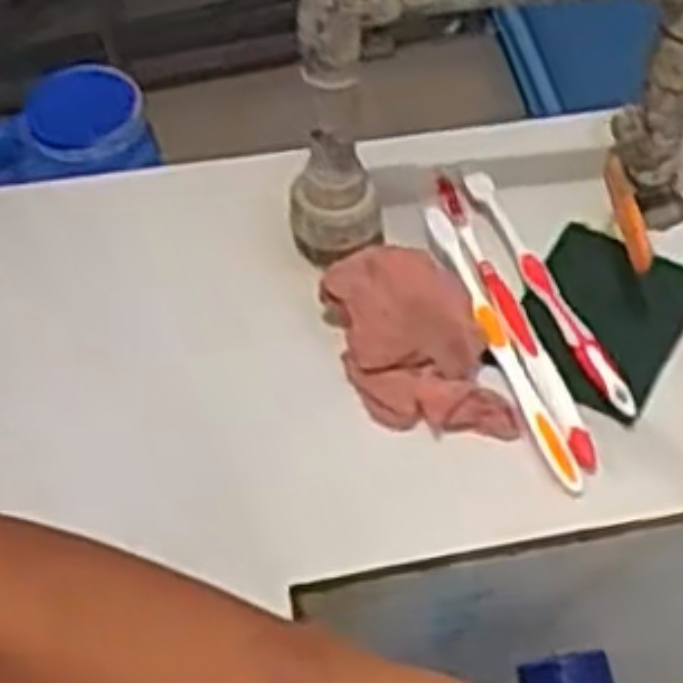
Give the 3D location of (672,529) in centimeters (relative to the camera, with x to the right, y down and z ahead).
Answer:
(15.3, 8.7, 64.0)

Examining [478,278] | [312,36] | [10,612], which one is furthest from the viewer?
[478,278]

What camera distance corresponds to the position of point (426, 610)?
2.114ft

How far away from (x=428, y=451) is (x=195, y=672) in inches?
11.22

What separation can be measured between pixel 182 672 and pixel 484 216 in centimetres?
35.9

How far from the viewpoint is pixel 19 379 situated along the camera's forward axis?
2.526 ft

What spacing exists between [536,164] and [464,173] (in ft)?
0.13

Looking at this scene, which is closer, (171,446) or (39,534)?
(39,534)

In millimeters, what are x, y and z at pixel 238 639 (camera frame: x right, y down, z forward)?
(-34, 100, 470)

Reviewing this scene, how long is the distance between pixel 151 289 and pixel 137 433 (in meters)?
0.08

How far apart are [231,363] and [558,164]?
212 mm

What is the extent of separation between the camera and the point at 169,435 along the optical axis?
75.4cm

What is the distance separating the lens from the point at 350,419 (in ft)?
2.39

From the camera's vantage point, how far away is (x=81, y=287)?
30.48 inches

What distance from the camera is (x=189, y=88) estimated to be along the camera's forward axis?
210.1cm

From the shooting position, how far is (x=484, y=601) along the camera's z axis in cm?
64.6

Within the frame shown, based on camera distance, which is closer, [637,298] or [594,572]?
[594,572]

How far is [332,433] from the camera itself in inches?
28.73

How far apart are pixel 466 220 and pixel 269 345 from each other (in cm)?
12.3

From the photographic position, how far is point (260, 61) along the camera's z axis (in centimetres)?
207.7

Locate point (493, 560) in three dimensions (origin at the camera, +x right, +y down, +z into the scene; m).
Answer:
(0.069, 0.099, 0.627)

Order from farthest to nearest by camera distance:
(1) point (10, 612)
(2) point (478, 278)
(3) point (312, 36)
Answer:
(2) point (478, 278), (3) point (312, 36), (1) point (10, 612)
